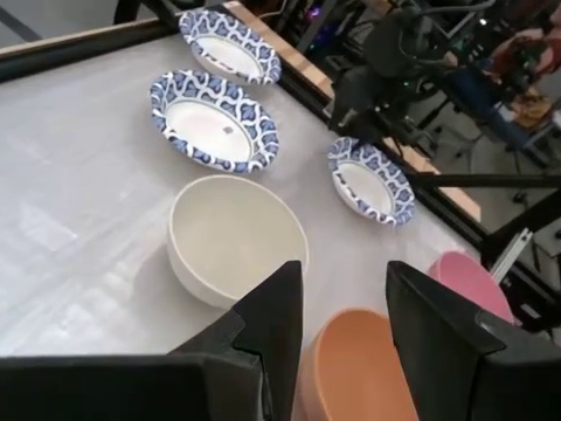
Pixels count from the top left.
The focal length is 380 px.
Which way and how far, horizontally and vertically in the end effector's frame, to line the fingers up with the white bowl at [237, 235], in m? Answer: Left by 0.103 meters, down by 0.138 meters
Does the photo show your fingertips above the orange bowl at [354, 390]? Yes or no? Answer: Yes
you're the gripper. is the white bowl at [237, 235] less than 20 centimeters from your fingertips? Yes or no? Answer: No
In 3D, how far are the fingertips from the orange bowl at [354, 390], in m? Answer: 0.369 meters
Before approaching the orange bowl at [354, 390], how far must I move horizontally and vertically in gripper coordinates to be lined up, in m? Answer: Right by 0.041 meters, down by 0.279 meters
